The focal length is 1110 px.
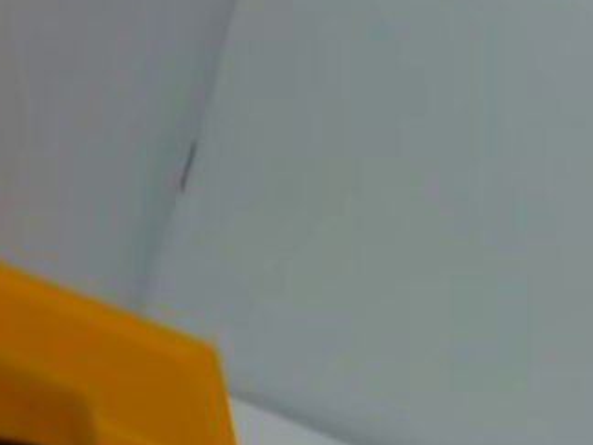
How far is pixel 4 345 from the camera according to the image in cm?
58.4

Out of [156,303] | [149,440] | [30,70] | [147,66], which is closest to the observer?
[149,440]

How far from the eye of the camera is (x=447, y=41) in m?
0.863

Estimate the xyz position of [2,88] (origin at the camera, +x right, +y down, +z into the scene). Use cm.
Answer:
(-16.9, -7.7, 64.2)

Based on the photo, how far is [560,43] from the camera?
83.7 centimetres

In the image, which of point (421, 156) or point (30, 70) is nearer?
point (30, 70)

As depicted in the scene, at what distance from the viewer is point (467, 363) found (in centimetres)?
86.7

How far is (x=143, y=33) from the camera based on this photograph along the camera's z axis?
0.781 meters

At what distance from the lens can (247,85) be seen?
91.4cm

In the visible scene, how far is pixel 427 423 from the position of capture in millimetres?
878

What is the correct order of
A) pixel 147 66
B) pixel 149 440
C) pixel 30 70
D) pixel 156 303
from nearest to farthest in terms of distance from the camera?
pixel 149 440, pixel 30 70, pixel 147 66, pixel 156 303

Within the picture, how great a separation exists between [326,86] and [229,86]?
0.272 ft

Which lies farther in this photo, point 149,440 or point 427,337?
point 427,337

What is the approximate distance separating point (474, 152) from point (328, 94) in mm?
126

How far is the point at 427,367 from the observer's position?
34.52 inches

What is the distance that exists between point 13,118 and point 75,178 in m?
0.103

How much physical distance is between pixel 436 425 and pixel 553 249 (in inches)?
6.52

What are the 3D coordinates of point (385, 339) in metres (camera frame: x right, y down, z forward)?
(0.071, 0.094, 0.887)

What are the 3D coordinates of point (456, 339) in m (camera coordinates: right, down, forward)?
(0.125, 0.092, 0.869)

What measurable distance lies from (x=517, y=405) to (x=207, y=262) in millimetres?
276

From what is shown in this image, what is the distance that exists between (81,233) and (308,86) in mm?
226

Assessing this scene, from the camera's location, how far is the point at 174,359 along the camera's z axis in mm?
560

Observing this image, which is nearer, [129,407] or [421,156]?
[129,407]
